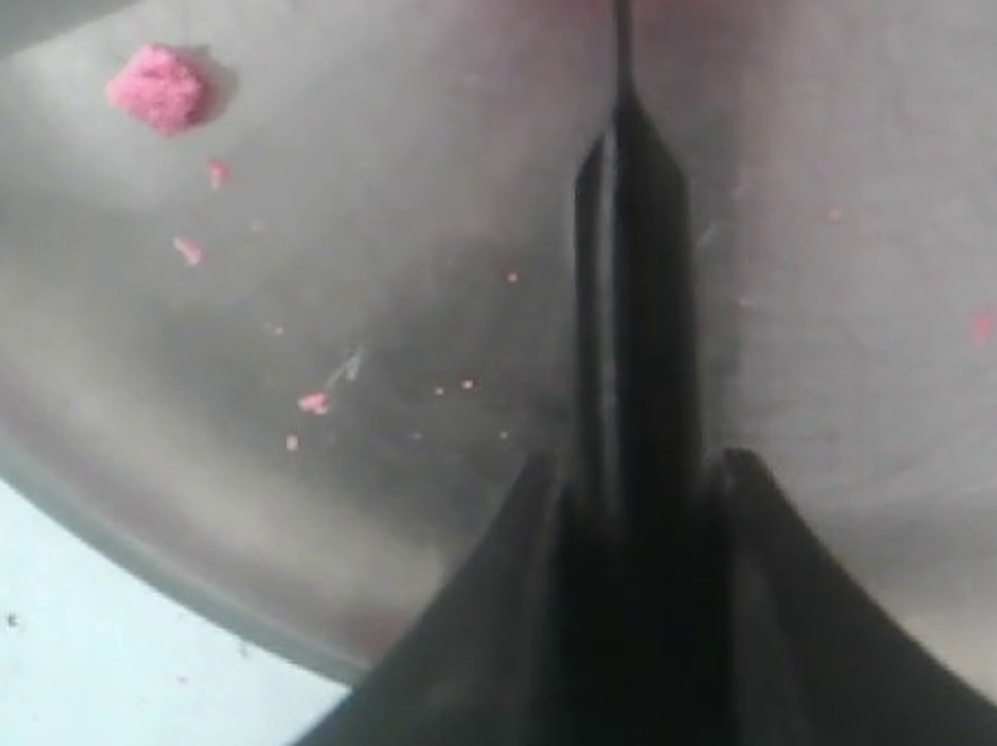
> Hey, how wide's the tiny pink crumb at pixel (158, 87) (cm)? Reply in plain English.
The width across the tiny pink crumb at pixel (158, 87) works out to 1.0 cm.
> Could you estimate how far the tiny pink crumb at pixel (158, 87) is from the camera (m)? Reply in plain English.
The depth of the tiny pink crumb at pixel (158, 87) is 0.130 m.
